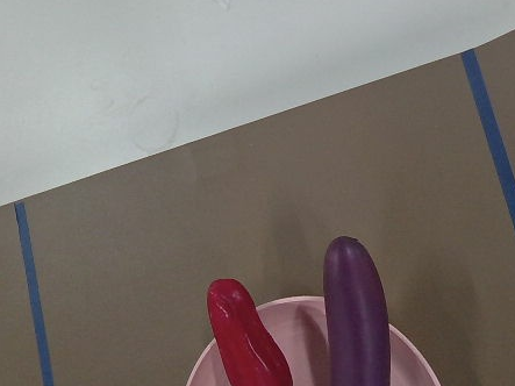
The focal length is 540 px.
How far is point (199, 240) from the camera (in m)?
0.44
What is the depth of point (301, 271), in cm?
41.7
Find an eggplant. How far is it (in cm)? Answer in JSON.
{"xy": [353, 291], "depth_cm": 33.2}
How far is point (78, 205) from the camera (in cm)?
47.1
